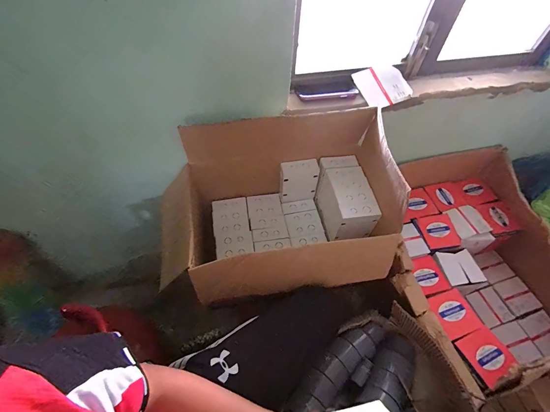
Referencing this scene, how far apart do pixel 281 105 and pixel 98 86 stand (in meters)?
0.40

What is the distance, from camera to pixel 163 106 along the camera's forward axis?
0.51 metres

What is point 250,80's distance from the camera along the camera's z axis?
0.59 meters

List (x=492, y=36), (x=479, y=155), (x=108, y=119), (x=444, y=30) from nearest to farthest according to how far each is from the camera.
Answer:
(x=108, y=119)
(x=444, y=30)
(x=492, y=36)
(x=479, y=155)

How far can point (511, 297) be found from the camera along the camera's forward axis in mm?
1032

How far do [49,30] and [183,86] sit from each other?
0.929 feet

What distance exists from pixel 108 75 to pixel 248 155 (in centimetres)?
42.1

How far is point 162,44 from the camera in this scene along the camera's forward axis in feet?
1.33

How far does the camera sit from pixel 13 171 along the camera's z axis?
40.4 centimetres

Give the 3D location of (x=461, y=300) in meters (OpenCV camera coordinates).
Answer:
(0.544, 0.275, 0.845)

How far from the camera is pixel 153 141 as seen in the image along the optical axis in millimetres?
573

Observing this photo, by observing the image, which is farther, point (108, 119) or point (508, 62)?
point (508, 62)

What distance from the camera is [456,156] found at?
101.9 cm

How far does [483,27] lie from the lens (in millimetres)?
869

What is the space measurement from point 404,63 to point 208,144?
22.69 inches

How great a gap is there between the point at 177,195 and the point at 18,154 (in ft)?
1.46

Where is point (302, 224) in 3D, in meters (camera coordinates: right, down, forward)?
(0.082, 0.056, 0.853)

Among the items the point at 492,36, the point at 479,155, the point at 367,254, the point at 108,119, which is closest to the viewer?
the point at 108,119

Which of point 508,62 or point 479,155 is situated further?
point 479,155

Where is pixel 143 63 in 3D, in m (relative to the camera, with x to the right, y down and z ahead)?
(-0.183, -0.198, 0.403)

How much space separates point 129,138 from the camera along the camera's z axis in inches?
20.37

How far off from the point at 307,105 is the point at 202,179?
331 millimetres

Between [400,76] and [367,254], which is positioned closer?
[367,254]
